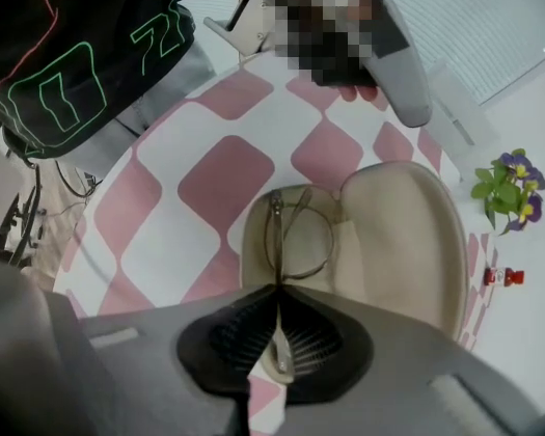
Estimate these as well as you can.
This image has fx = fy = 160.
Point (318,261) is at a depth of 13.6cm.
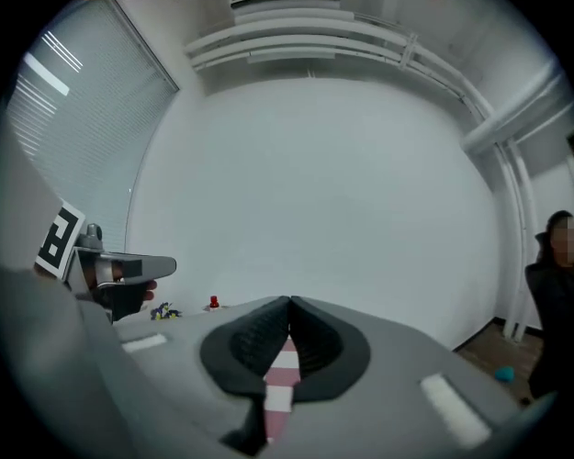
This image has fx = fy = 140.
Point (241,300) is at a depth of 69.1cm.
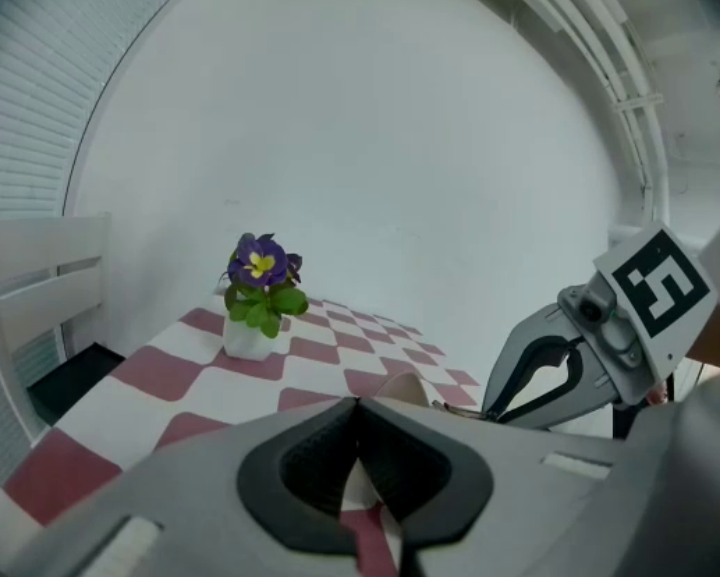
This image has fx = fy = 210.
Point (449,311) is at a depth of 81.7cm.
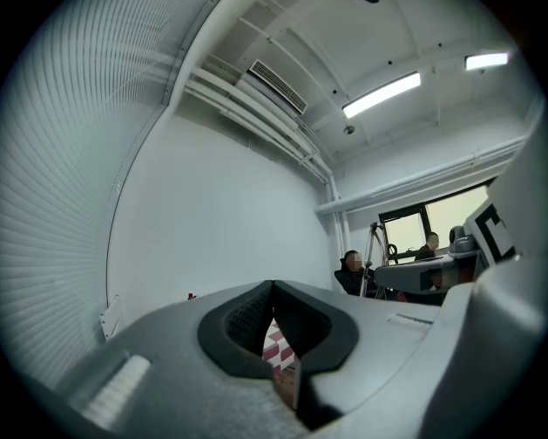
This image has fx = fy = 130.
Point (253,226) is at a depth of 147.7cm.
